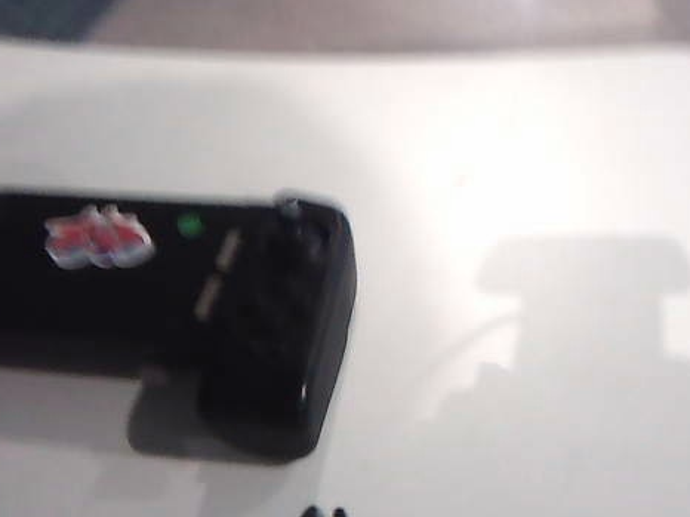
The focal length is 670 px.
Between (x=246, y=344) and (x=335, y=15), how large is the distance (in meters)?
1.746

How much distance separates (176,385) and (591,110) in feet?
0.818

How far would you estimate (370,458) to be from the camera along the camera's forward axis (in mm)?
238

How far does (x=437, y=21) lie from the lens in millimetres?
1758

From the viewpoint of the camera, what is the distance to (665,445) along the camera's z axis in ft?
0.744

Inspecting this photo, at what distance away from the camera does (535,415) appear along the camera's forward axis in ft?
0.788

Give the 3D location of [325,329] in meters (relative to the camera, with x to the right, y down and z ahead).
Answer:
(-0.007, 0.024, 0.231)

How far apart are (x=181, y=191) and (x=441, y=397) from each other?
6.98 inches

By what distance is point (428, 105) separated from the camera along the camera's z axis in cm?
37.3

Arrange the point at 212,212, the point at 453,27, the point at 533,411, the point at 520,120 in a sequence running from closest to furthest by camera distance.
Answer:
the point at 533,411
the point at 212,212
the point at 520,120
the point at 453,27

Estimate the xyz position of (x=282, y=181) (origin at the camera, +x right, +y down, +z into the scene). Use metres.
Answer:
(-0.032, -0.039, 0.345)

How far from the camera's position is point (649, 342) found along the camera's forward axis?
25.4 centimetres

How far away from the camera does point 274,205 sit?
0.287 m

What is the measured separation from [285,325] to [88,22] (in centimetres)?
197.7

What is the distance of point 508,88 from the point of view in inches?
14.75

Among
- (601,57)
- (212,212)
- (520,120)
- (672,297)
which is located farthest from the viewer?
(601,57)

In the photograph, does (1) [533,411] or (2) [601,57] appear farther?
(2) [601,57]

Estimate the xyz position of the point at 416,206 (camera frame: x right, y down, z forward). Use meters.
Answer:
(0.034, -0.025, 0.320)

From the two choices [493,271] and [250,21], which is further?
[250,21]

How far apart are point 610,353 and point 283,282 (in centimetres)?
12.7

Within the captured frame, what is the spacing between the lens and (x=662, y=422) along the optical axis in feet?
0.760

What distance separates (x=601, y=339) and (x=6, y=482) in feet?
0.742

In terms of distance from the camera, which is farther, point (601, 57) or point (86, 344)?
point (601, 57)
